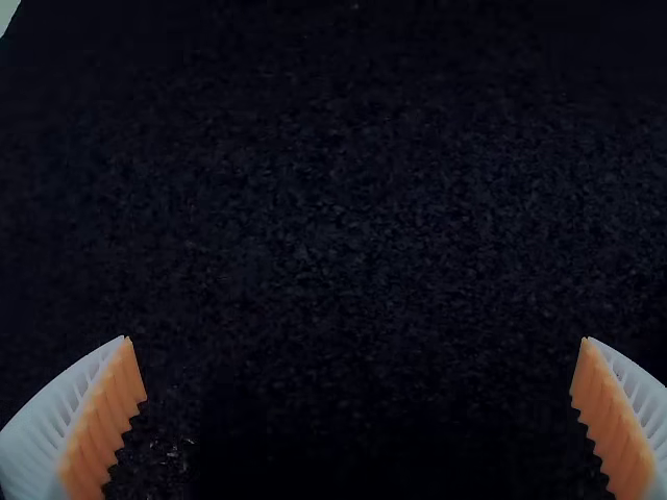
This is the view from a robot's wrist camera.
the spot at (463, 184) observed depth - 15.9 cm.
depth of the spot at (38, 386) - 13.8 cm.
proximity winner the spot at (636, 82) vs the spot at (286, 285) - The spot at (286, 285).
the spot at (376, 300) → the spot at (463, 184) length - 4.1 cm.
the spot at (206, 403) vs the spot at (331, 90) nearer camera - The spot at (206, 403).
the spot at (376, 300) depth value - 14.9 cm.
